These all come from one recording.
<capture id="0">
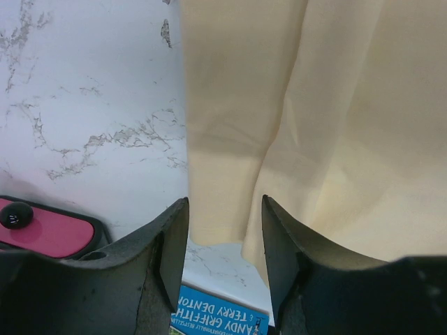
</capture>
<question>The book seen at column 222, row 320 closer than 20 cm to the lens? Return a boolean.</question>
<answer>False</answer>
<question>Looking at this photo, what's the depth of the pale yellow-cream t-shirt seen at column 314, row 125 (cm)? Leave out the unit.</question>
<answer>15.7</answer>
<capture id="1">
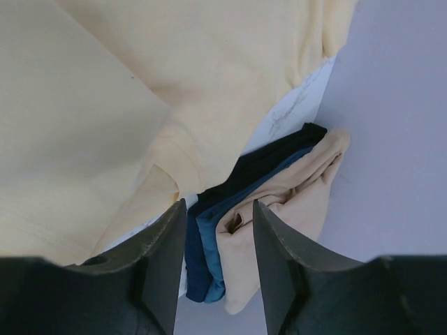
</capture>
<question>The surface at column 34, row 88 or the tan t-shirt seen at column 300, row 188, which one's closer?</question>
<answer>surface at column 34, row 88</answer>
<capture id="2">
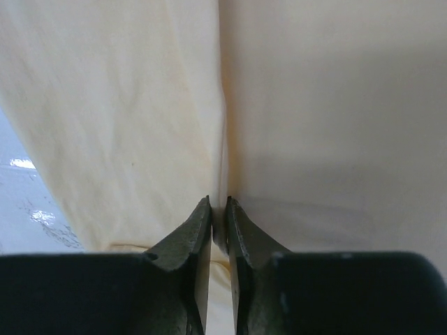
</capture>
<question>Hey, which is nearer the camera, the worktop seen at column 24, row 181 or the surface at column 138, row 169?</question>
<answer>surface at column 138, row 169</answer>
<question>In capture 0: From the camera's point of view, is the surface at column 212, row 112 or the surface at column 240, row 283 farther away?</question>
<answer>surface at column 240, row 283</answer>
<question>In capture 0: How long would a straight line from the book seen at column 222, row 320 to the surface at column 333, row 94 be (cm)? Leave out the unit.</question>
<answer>28.1</answer>
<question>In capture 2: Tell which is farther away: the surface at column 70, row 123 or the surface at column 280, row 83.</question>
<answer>surface at column 70, row 123</answer>
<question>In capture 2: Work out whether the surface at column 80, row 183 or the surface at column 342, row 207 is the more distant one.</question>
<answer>surface at column 80, row 183</answer>
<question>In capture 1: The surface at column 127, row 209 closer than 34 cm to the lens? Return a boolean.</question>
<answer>True</answer>
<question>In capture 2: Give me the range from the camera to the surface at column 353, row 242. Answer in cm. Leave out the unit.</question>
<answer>13.9</answer>
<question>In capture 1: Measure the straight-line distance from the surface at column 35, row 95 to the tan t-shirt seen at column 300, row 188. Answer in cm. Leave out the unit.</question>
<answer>27.9</answer>
